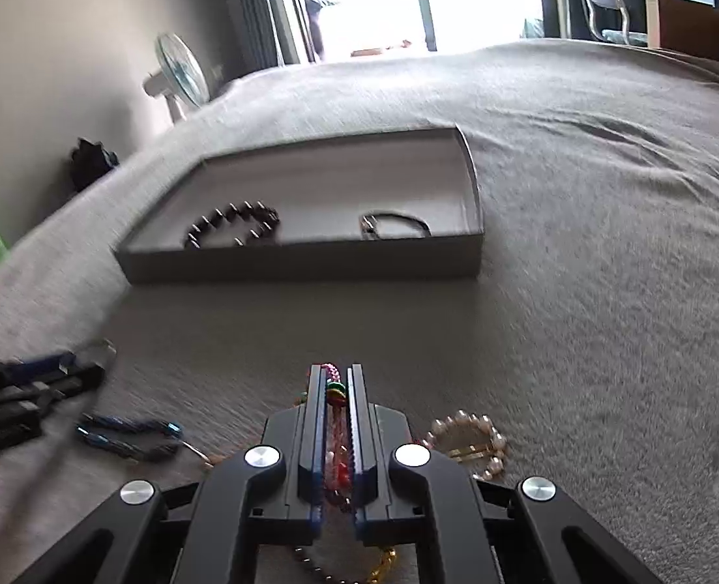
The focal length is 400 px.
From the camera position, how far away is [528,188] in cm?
32.5

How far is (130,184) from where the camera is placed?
0.52 metres

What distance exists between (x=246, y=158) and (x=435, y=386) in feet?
1.13

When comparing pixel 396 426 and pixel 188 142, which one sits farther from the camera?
pixel 188 142

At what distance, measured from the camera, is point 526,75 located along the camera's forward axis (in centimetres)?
63.1

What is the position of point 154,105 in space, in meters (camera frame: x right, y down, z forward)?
(-1.025, -0.944, 1.680)

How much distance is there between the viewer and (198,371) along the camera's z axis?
0.23 metres

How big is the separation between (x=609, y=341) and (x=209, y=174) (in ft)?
1.41

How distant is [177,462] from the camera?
17.6 centimetres

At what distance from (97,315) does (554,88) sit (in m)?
0.70

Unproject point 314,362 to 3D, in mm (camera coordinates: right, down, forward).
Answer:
(-25, 40, 221)

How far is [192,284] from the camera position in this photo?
29.6cm

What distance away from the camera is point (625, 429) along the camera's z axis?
152mm

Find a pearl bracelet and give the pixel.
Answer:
(467, 442)

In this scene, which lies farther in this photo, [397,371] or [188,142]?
[188,142]

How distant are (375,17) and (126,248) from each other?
2.85 m

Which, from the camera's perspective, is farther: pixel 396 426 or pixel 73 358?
pixel 73 358

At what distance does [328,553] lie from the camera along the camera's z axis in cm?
14.0
